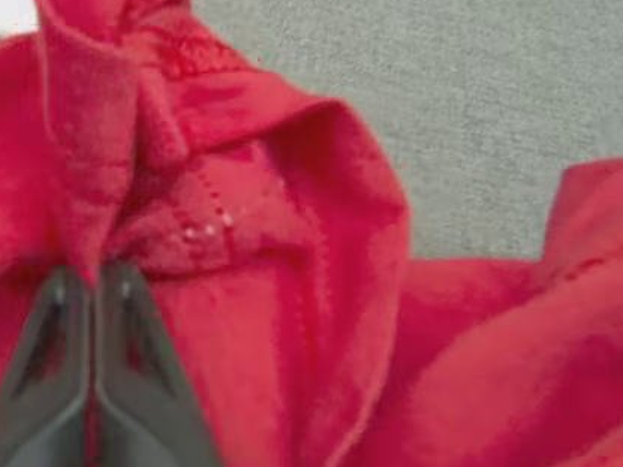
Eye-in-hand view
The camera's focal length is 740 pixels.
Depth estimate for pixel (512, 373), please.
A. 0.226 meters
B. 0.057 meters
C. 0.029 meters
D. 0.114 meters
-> D.
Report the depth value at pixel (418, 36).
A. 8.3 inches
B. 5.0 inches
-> A.
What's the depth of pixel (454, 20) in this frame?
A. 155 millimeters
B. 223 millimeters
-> B.
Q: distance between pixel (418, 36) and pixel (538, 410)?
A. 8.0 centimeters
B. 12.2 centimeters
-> B.
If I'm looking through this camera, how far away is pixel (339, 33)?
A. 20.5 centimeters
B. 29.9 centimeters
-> A.
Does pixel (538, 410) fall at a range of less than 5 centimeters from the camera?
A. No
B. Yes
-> A.
